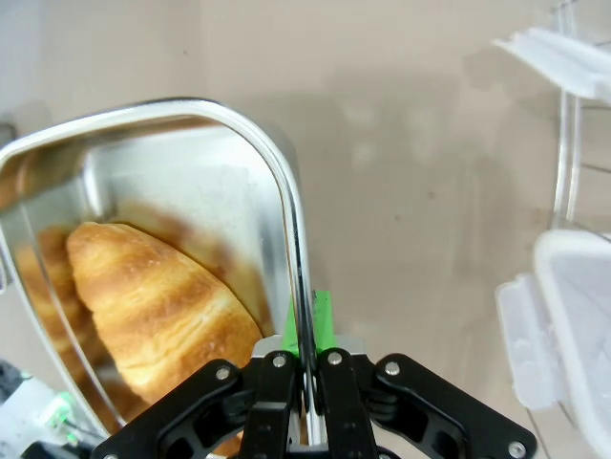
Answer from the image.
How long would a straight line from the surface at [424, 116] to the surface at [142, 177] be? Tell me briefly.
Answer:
My estimate is 0.172 m.
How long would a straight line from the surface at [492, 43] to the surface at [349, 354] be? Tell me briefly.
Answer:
My estimate is 0.204 m.
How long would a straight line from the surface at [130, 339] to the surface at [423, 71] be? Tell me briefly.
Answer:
My estimate is 0.227 m.
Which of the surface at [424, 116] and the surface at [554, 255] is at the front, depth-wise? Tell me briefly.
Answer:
The surface at [554, 255] is closest.
